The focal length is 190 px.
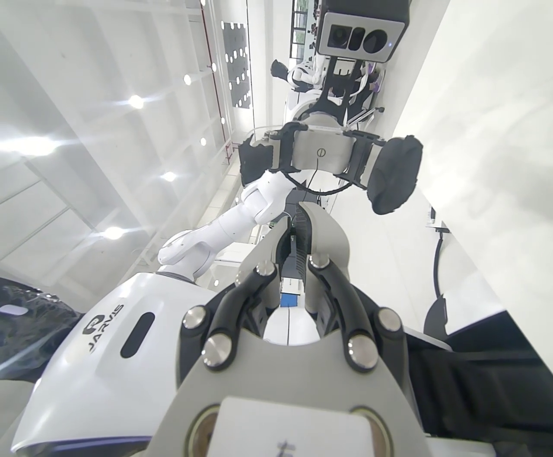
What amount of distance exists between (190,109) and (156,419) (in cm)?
686.4

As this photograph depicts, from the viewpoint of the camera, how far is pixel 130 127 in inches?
166.93

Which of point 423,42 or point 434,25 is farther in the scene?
point 423,42

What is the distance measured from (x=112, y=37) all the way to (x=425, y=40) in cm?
537.0

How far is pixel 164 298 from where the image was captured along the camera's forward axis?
0.382 m

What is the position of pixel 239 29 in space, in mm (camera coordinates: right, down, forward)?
(-1559, -5356, 5610)

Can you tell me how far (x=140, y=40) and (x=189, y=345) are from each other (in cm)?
642.6

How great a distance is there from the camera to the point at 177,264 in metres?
0.519

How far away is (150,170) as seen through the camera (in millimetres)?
4787

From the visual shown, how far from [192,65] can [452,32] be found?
7.119 meters

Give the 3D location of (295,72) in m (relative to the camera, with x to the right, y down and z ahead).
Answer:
(0.029, -1.854, 2.529)

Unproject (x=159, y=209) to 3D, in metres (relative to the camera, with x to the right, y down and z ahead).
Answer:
(-3.604, -0.112, 5.164)

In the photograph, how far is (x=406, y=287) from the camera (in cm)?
149.9

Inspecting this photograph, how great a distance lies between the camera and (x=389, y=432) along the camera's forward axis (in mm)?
45

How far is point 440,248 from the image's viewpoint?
1.211m

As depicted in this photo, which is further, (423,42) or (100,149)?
(100,149)

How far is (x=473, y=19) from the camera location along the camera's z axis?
33.2cm

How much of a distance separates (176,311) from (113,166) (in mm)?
5243

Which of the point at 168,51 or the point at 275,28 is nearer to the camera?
the point at 168,51

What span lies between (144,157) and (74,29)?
7.391ft

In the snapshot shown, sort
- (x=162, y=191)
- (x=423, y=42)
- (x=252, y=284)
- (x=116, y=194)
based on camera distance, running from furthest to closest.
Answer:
1. (x=162, y=191)
2. (x=116, y=194)
3. (x=423, y=42)
4. (x=252, y=284)

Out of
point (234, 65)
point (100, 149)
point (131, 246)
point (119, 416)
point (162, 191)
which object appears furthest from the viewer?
point (234, 65)

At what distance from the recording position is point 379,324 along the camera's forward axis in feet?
0.223
